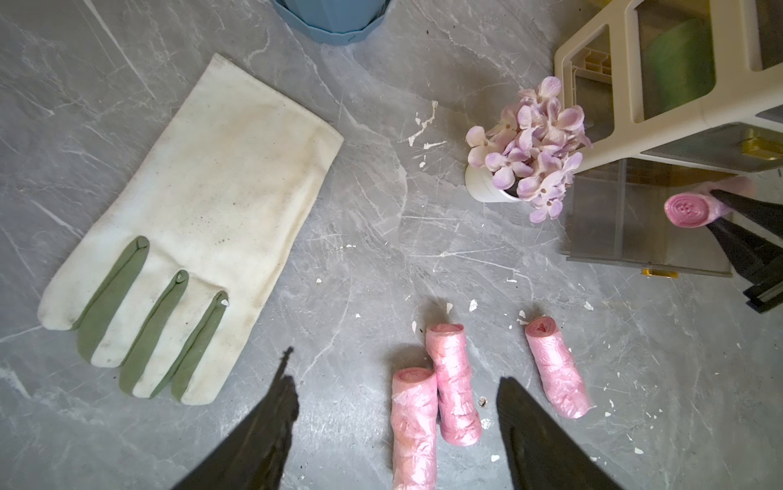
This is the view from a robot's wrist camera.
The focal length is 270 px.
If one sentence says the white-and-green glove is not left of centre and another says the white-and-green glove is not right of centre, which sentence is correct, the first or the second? The second
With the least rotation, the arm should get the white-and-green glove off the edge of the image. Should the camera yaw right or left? Right
